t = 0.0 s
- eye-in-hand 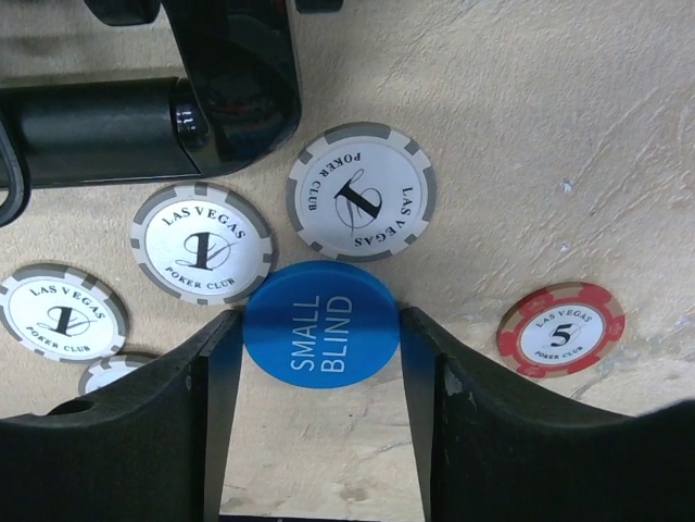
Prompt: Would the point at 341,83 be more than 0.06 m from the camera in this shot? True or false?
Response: True

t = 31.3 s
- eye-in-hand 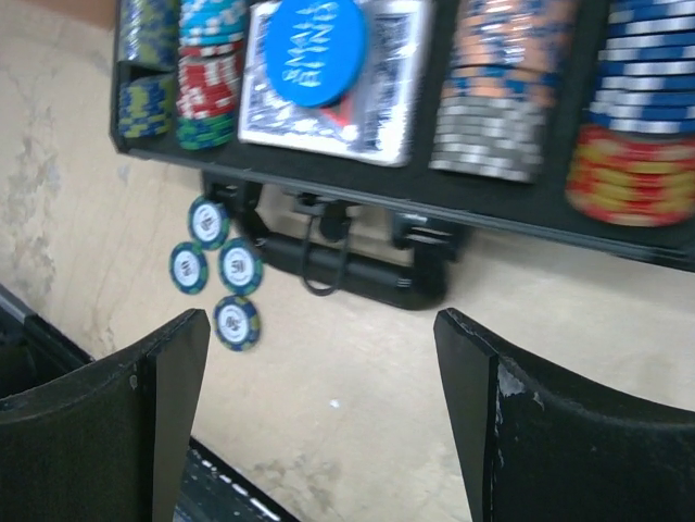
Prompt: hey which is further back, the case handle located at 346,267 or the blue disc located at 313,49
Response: From the camera's viewpoint, the farther of the case handle located at 346,267 and the blue disc located at 313,49 is the case handle.

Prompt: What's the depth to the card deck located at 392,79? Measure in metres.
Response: The range from the camera to the card deck located at 392,79 is 0.196 m.

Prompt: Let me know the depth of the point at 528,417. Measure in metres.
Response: Measured from the camera, the point at 528,417 is 0.084 m away.

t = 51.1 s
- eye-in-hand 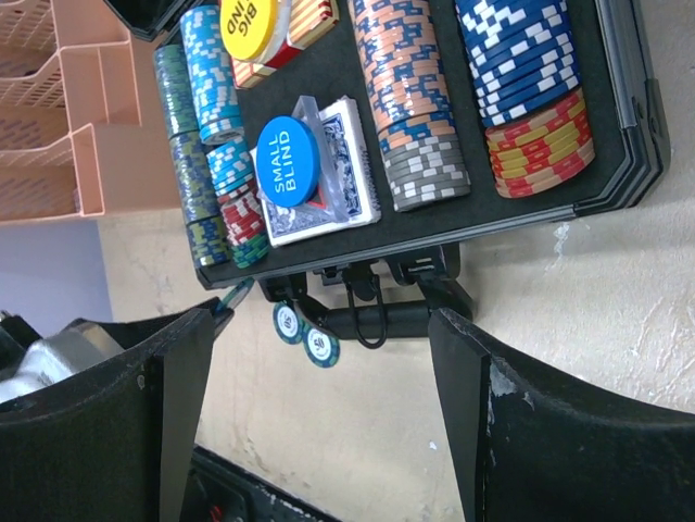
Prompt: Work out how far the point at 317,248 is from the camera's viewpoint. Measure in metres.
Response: The range from the camera to the point at 317,248 is 0.286 m.

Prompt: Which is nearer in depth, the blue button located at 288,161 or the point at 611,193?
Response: Between the blue button located at 288,161 and the point at 611,193, the lens is nearest to the point at 611,193.

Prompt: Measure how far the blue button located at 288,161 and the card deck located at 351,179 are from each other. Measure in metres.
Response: The distance of the blue button located at 288,161 from the card deck located at 351,179 is about 0.037 m.

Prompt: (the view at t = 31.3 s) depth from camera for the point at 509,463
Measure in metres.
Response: The camera sees the point at 509,463 at a depth of 0.092 m.

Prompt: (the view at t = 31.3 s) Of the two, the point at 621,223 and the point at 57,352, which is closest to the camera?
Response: Comparing the point at 621,223 and the point at 57,352, the smaller distance from the camera belongs to the point at 621,223.

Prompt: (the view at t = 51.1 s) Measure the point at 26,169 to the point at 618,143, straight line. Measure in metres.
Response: The distance from the point at 26,169 to the point at 618,143 is 0.719 m.

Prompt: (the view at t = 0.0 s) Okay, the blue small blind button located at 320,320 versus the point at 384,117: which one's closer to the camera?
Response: Out of the blue small blind button located at 320,320 and the point at 384,117, closest to the camera is the point at 384,117.

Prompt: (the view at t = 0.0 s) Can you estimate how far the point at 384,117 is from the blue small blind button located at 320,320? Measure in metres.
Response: A string stretched from the blue small blind button located at 320,320 to the point at 384,117 would measure 0.061 m.

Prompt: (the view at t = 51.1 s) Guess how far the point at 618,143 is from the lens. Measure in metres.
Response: The distance from the camera to the point at 618,143 is 0.172 m.

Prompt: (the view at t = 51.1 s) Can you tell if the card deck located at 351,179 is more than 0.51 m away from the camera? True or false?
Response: False

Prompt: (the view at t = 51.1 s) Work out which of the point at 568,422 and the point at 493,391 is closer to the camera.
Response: From the camera's viewpoint, the closer of the point at 568,422 and the point at 493,391 is the point at 568,422.

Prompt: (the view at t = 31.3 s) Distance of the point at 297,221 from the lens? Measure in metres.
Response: Looking through the camera, the point at 297,221 is about 0.299 m away.

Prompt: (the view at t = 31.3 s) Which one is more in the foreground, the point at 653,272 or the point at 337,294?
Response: Looking at the point at 653,272 and the point at 337,294, what sits nearer the lens is the point at 653,272.

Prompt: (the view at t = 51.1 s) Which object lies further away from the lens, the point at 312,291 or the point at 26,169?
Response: Comparing how far the point at 312,291 and the point at 26,169 are from the camera, the farther is the point at 26,169.

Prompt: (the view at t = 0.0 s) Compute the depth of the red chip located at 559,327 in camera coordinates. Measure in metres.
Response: Relative to the camera, the red chip located at 559,327 sits at a depth of 0.154 m.

